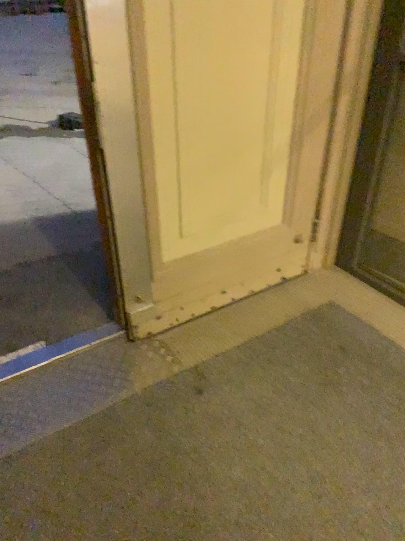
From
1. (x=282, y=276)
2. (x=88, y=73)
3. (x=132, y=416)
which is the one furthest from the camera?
(x=282, y=276)

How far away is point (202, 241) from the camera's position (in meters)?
2.06

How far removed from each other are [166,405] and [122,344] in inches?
15.9

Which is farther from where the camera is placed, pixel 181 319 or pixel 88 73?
pixel 181 319

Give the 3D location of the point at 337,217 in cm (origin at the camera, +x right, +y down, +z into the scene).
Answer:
(76, -26, 249)

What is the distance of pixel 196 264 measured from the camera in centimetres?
210

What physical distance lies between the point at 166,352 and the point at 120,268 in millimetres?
448

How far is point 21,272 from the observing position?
256cm

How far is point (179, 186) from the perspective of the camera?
1851 mm

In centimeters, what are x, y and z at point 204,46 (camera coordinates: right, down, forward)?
(1, -80, 163)

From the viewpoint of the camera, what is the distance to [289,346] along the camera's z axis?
206 cm

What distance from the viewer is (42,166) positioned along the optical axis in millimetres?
4160

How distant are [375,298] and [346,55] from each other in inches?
47.5

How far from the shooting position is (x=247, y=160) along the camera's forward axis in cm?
199

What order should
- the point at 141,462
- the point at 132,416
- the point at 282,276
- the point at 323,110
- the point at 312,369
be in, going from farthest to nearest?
the point at 282,276 → the point at 323,110 → the point at 312,369 → the point at 132,416 → the point at 141,462

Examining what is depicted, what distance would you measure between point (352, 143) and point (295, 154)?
331 millimetres

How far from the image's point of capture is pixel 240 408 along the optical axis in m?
1.77

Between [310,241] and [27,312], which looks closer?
[27,312]

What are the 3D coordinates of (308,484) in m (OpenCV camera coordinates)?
(0.36, 0.74, 1.51)

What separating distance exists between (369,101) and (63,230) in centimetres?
202

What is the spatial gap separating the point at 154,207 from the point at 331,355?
3.37 feet

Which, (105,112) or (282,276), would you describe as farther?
(282,276)

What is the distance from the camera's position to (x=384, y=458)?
1.58 m
